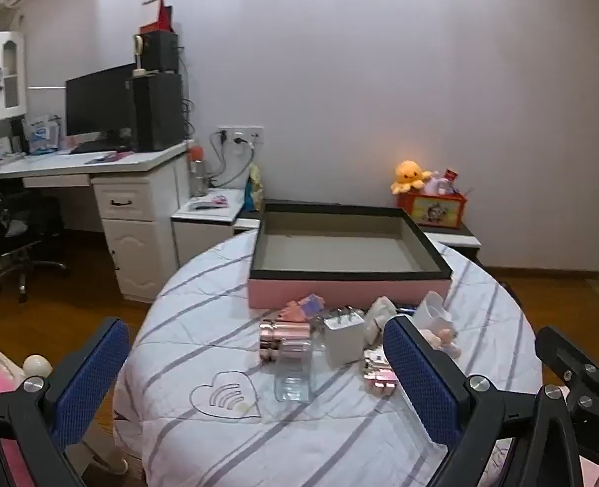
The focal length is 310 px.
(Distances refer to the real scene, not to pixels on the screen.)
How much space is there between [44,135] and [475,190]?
9.344 feet

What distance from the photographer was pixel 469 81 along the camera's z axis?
4.247 ft

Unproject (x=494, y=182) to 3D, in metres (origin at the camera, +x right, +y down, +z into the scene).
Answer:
(1.175, -0.340, 1.527)

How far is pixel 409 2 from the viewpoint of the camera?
113.3 cm

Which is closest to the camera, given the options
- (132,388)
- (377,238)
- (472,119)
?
(132,388)

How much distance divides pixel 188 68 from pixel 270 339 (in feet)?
5.155

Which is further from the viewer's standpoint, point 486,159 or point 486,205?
point 486,205

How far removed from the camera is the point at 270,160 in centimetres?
157.7

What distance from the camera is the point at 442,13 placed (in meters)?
1.135

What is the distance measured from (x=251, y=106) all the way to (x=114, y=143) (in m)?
0.782

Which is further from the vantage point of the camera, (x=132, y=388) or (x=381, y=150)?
(x=381, y=150)

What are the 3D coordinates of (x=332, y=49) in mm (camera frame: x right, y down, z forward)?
(197, -949, 1294)

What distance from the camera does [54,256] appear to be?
1.637m

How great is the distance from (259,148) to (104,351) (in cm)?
157.1

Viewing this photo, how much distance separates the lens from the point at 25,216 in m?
1.222

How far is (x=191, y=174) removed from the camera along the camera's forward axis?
58.70 inches

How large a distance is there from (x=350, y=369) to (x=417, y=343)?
243mm

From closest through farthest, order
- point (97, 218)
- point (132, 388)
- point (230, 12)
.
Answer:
1. point (132, 388)
2. point (230, 12)
3. point (97, 218)

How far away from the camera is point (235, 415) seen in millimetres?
251

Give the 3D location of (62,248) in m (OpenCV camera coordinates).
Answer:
(-1.718, 0.058, 1.753)

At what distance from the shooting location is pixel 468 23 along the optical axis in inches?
44.81

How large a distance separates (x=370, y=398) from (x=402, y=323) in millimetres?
216

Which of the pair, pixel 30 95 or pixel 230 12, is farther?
pixel 30 95
